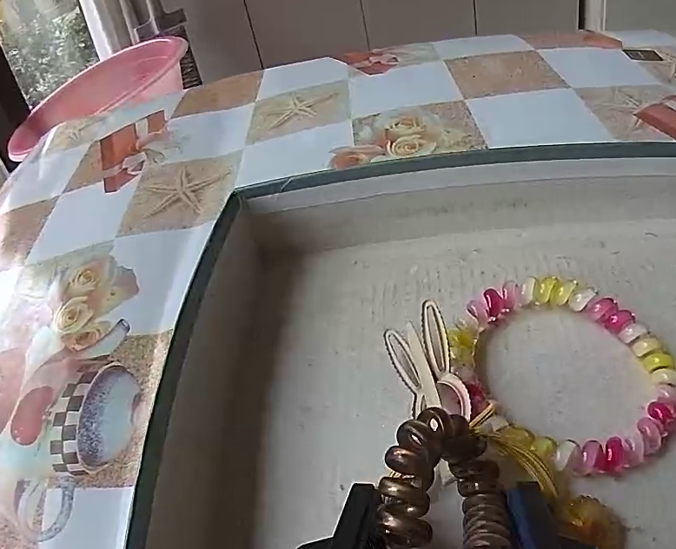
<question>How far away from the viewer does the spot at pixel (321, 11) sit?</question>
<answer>Approximately 1.293m.</answer>
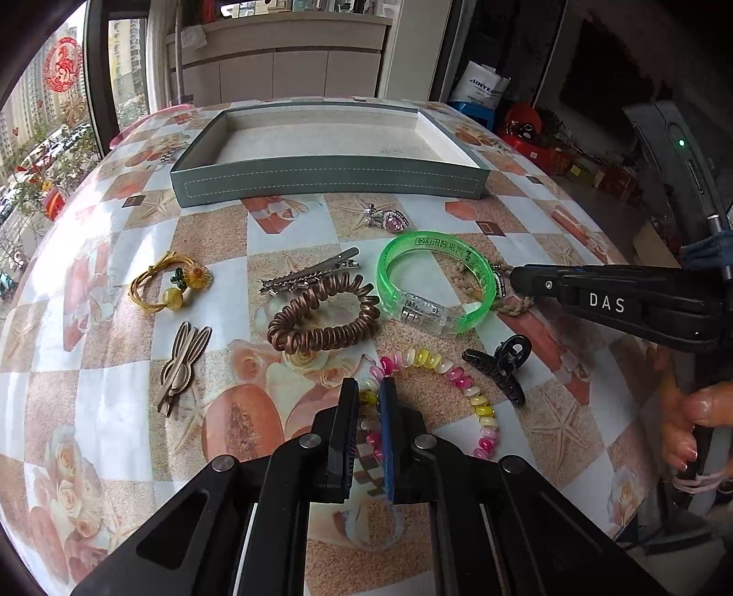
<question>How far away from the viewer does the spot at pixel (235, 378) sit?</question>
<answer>Approximately 0.126m.</answer>
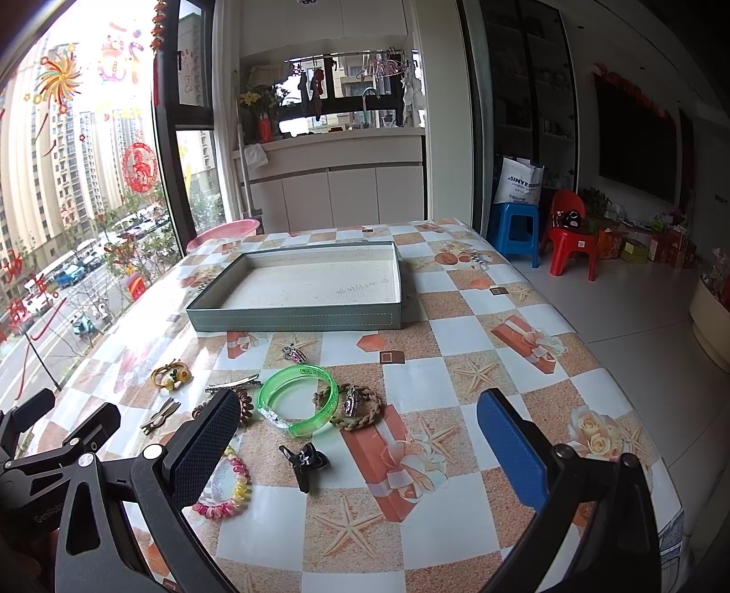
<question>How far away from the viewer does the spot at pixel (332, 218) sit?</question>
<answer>Approximately 1.699m.</answer>
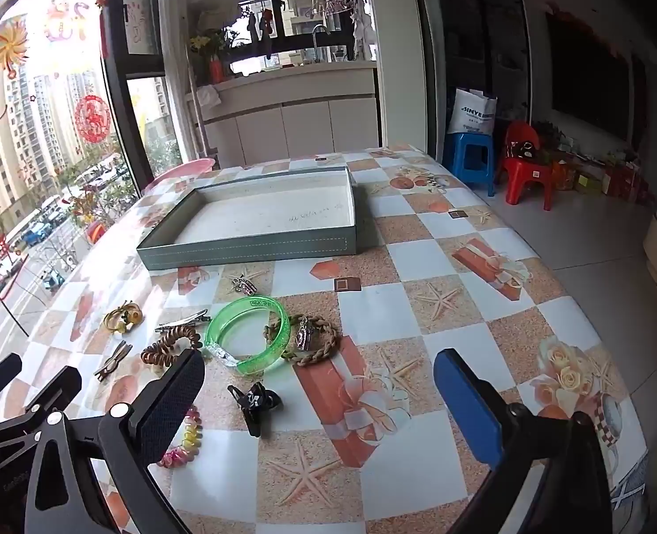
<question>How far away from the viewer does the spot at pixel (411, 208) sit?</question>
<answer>Approximately 0.375m.</answer>
